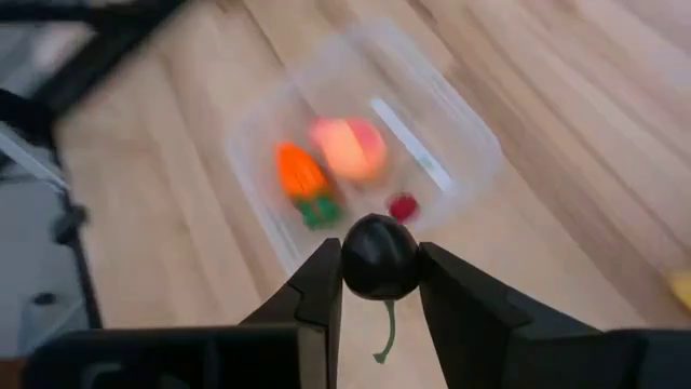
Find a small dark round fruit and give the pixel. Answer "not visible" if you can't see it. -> [379, 257]
